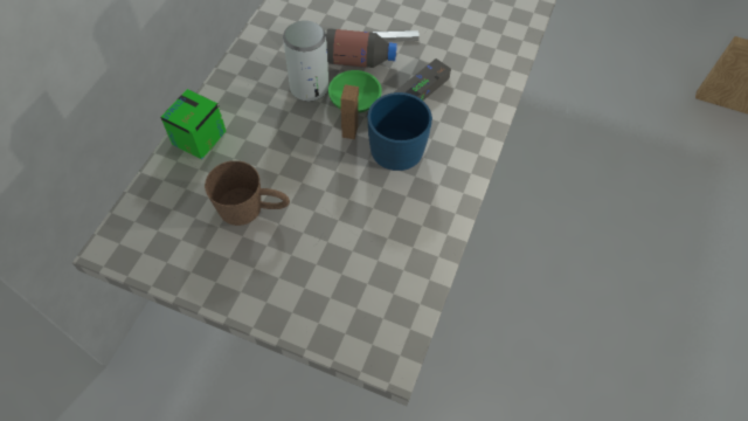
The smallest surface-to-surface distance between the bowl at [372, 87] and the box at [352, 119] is 11 millimeters.
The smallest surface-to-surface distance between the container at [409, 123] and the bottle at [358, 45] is 116 millimeters.
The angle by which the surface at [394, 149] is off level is 89 deg.
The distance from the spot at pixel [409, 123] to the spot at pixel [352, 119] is 98 millimeters.
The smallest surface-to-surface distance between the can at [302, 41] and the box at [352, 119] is 66 millimeters.
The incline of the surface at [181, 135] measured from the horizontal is 89 deg.
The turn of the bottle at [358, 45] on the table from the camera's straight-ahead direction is 86 deg.
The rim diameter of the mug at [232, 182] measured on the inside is 75 millimeters.
